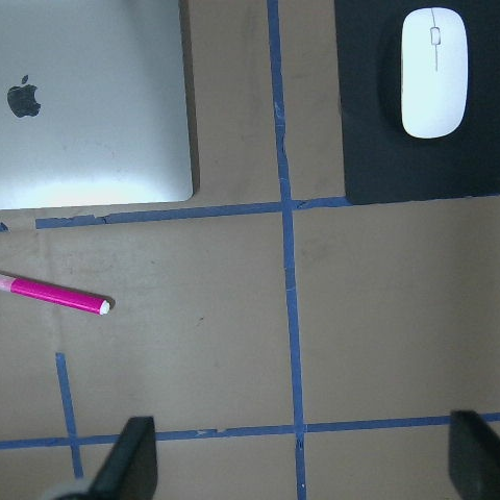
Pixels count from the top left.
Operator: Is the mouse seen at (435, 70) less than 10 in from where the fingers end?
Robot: no
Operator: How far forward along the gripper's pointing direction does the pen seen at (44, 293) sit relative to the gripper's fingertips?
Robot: 32.6 cm from the fingertips.
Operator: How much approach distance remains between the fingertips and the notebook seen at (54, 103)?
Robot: 31.4 cm.
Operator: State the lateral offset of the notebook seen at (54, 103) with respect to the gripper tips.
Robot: Around 20.9 cm to the left.
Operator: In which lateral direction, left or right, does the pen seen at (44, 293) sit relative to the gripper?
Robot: I'm going with left.
